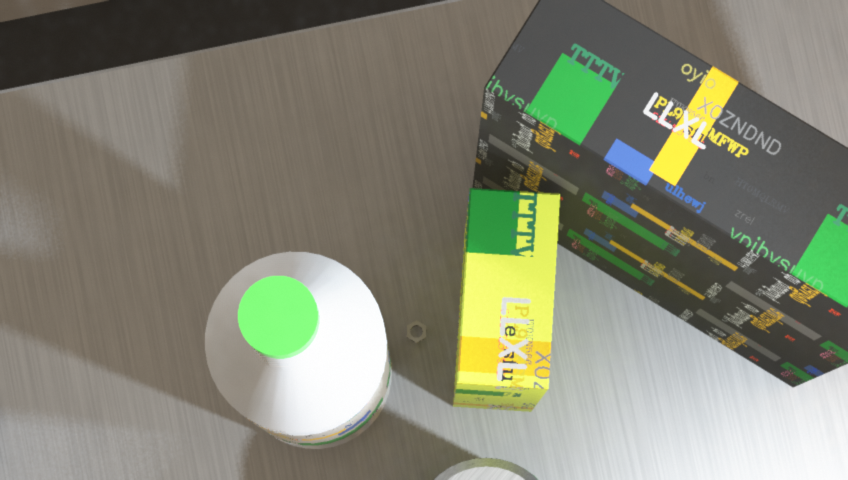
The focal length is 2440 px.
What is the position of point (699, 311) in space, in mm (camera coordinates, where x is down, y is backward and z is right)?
(34, -1156, 130)

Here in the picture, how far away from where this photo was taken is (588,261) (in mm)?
1215

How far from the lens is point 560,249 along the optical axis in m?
1.22

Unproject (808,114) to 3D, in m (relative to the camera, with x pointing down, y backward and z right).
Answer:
(-0.063, -1.228, 0.193)

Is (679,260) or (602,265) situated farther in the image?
(602,265)

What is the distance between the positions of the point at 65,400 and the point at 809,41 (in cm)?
41.4

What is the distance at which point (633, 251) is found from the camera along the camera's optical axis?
1105 millimetres

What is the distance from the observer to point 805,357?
1.10 meters

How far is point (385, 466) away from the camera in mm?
1207

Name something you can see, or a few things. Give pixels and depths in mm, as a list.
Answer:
- bottle (300, 349): 916 mm

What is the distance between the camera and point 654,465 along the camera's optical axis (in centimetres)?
120.7

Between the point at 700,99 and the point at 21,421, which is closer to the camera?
the point at 700,99

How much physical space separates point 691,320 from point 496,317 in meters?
0.19

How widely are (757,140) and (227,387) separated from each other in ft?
0.80

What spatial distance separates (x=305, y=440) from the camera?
3.643 feet

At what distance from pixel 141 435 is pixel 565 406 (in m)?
0.21

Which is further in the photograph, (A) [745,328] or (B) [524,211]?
(A) [745,328]

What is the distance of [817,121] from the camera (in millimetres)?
1228
